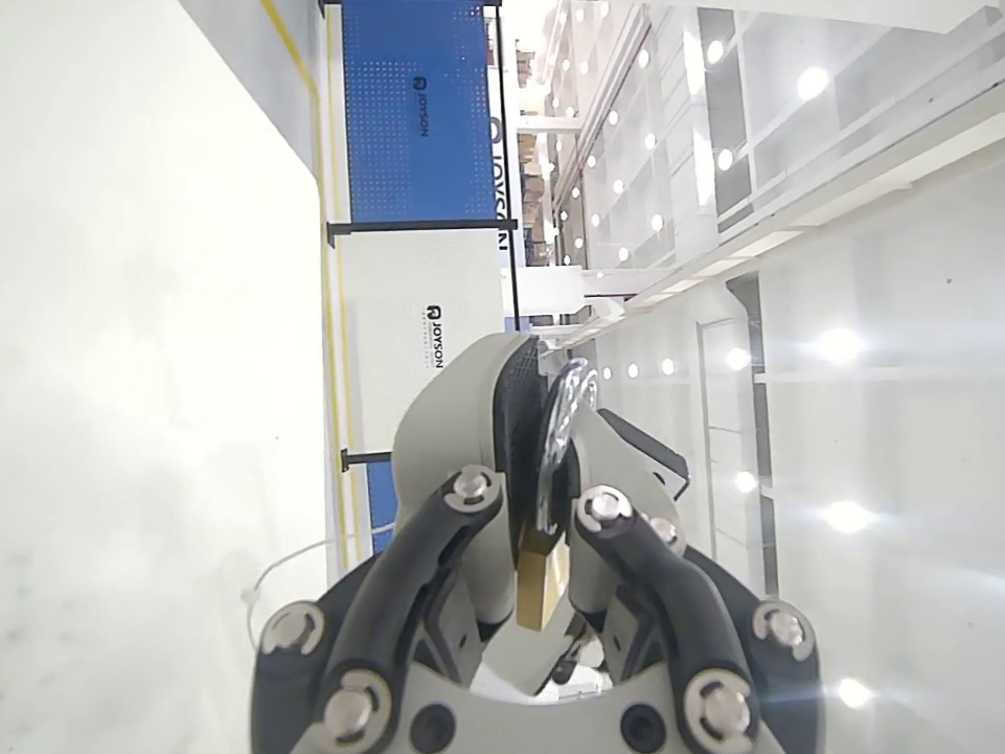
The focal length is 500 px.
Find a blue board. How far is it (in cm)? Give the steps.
Position in the image: (417, 89)
Opposite edges: (345, 111), (488, 106)
Size in pixels = √((488 - 345)² + (111 - 106)²) = 143 px
Physical size ≈ 82.9 cm
Distance = focal length · physical size / size in pixels = 500 · 82.9 / 143 = 289.9 cm
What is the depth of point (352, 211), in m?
2.901
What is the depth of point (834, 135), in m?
5.473
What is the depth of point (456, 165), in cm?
294.3
